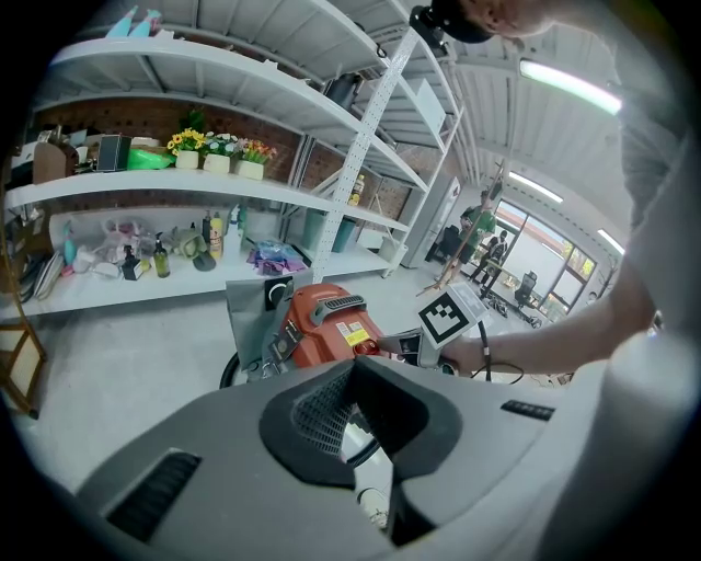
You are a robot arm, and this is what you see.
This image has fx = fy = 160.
depth at point (434, 216) (cm) ... 211.9
distance between point (382, 125) and the vacuum cleaner located at (326, 321) (cm) ... 181.1
the vacuum cleaner located at (326, 321) depth estimate (cm) ... 33.7
depth to point (336, 144) (cm) ... 107.5
point (382, 125) distance to camera (cm) ... 123.4
camera-to-point (498, 285) distance (cm) ... 397.8
est. distance point (205, 322) to point (498, 285) (cm) ... 603.6
point (260, 212) z-depth (cm) ... 115.0
